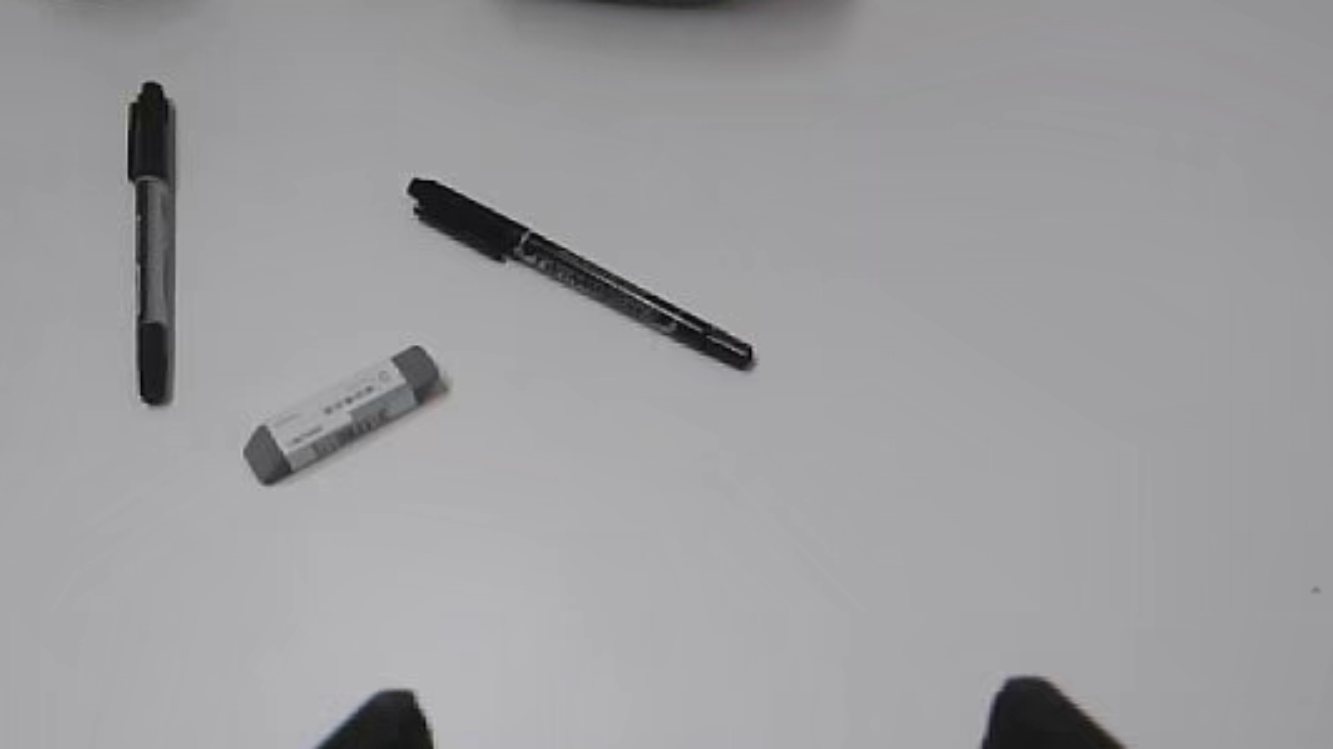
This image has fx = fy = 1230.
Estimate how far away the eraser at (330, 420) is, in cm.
37.9
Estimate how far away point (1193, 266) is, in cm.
42.7
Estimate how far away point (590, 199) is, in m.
0.44
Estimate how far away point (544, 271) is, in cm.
42.4
